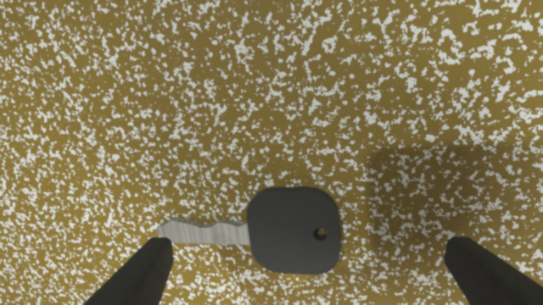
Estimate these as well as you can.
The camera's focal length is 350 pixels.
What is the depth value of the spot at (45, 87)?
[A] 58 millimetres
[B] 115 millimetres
B
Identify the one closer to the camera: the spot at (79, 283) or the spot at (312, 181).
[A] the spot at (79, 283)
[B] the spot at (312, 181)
B
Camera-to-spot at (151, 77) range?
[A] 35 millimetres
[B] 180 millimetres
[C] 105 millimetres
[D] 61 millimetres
C
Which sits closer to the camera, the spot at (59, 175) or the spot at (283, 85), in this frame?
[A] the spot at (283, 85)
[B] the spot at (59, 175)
A
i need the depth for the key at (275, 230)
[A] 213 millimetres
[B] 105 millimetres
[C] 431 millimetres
B
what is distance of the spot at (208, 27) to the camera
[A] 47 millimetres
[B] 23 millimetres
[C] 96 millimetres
C
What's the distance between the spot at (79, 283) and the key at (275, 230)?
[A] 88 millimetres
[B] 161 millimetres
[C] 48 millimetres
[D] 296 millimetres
A
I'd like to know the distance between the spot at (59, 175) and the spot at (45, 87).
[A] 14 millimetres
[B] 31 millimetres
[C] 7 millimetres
B
